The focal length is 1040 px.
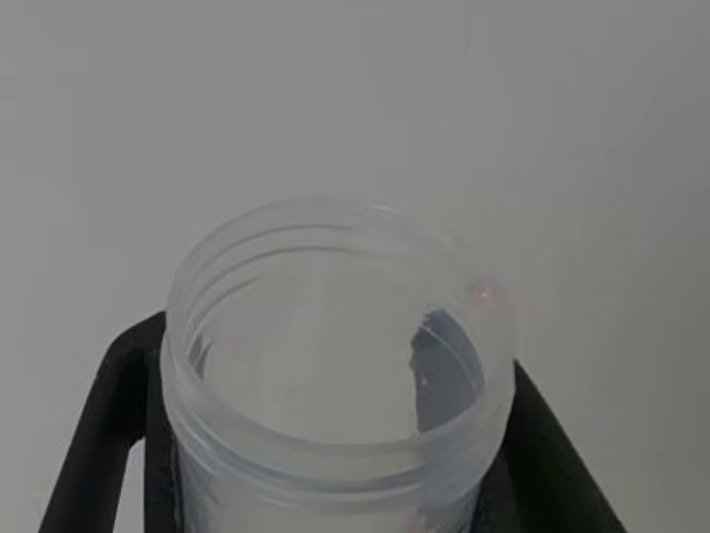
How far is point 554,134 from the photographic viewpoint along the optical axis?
1.205ft

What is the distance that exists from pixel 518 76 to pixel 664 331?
0.099m

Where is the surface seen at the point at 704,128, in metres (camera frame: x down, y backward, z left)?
(-0.045, -0.381, -0.117)

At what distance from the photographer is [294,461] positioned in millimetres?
92

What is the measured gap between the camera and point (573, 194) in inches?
14.41

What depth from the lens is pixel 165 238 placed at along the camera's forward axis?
0.331 meters

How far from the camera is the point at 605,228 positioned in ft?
1.206

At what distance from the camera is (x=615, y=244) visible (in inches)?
14.47

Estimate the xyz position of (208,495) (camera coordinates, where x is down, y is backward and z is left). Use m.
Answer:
(0.022, -0.099, 0.014)

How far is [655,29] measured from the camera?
38.1 cm

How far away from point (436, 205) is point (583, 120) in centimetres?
6.0

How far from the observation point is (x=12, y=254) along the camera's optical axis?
320 millimetres

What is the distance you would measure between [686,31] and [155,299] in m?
0.204

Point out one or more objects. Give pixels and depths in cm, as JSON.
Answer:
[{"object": "emptied test tube", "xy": [331, 504], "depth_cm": 9.4}]

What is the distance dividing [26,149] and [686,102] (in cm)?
22.3
